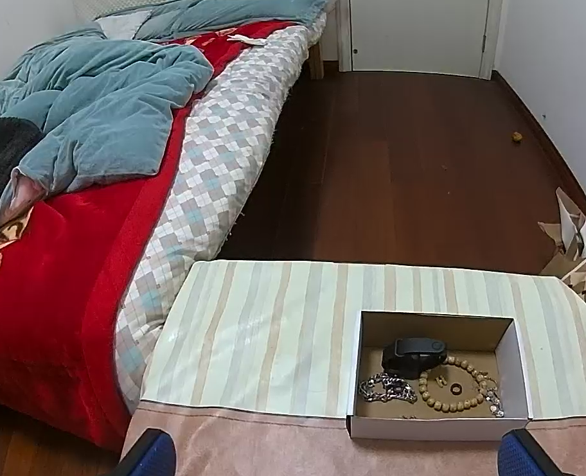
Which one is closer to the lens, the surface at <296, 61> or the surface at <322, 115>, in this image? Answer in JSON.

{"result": "surface at <296, 61>"}

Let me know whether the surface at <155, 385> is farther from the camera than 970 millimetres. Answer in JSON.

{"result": false}

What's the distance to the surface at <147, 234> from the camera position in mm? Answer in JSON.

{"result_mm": 580}

